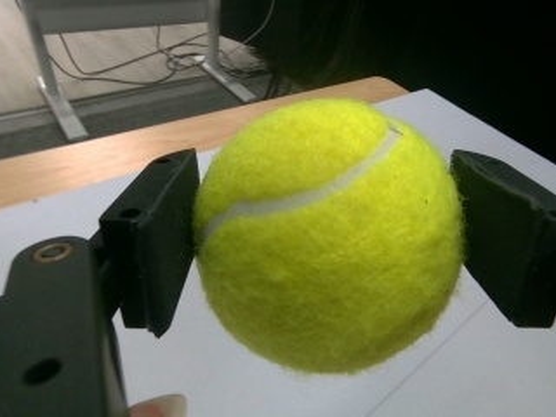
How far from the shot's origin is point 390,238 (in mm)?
73

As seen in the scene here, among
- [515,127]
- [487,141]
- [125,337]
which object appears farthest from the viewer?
[515,127]

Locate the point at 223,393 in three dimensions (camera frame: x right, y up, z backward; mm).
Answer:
(-34, -117, -239)

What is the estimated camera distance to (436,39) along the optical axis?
1.32 m

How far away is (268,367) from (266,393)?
1.7 centimetres

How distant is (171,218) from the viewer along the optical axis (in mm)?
86

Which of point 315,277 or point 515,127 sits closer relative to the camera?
point 315,277

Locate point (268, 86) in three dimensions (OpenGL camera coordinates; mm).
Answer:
(-50, 670, -2064)

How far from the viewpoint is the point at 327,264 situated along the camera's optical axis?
0.239 ft

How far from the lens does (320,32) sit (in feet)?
5.70

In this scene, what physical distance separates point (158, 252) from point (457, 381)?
0.888 feet

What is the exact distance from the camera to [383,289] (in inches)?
2.91

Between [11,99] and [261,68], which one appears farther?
[261,68]

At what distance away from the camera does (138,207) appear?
0.08 meters

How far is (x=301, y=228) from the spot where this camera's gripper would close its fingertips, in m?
0.04

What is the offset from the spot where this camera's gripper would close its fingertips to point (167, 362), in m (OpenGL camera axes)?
(-0.082, -0.105, -0.141)

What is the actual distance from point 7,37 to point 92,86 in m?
0.66

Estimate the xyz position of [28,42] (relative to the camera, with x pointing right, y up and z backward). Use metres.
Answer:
(-1.319, 0.881, -2.059)

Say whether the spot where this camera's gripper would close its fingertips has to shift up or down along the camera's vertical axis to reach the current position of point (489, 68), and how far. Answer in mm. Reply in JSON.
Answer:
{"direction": "up", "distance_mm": 448}

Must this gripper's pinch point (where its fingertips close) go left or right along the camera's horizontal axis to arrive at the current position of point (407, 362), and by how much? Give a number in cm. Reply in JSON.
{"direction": "right", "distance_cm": 8.5}

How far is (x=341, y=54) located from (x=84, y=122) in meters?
1.10

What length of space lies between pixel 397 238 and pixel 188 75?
2.18 m

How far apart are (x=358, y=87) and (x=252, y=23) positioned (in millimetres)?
1501

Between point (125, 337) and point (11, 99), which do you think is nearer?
point (125, 337)

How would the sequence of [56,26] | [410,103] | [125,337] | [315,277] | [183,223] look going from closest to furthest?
1. [315,277]
2. [183,223]
3. [125,337]
4. [410,103]
5. [56,26]

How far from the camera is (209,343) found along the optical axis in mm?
262

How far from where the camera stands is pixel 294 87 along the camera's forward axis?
6.770ft
